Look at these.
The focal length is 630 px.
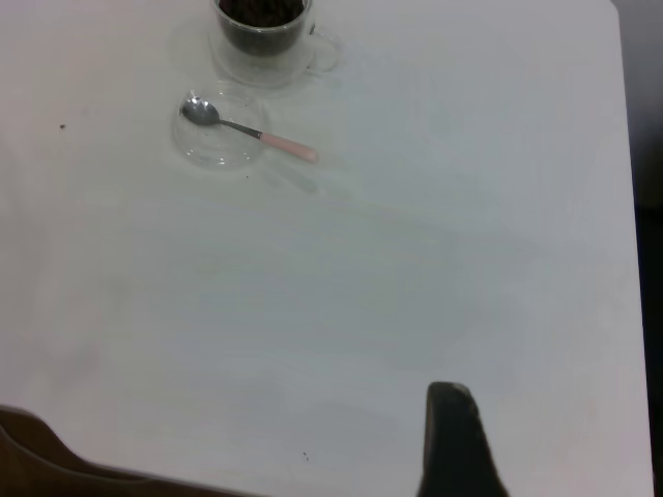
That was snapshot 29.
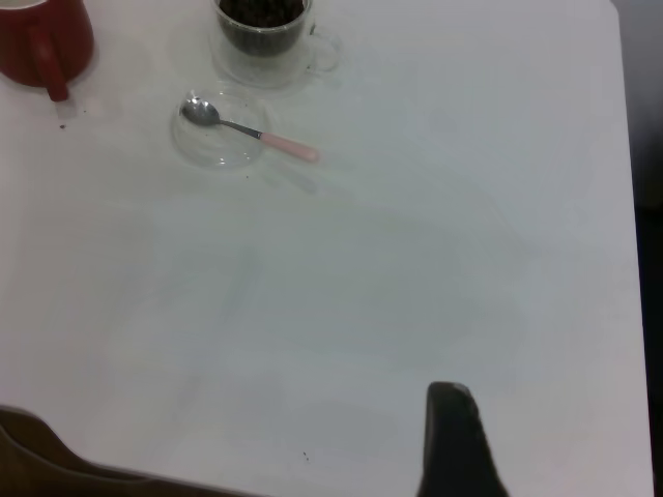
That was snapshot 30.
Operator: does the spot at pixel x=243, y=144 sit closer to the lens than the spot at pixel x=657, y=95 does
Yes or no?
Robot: yes
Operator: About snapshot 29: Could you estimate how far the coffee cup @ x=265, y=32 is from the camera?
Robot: 533 mm
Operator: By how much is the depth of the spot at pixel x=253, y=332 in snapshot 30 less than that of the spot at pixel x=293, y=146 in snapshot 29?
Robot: 86 mm
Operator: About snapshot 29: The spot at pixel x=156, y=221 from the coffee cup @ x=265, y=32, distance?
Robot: 183 mm
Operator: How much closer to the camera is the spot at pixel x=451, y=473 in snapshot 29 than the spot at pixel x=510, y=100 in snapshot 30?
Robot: 529 mm
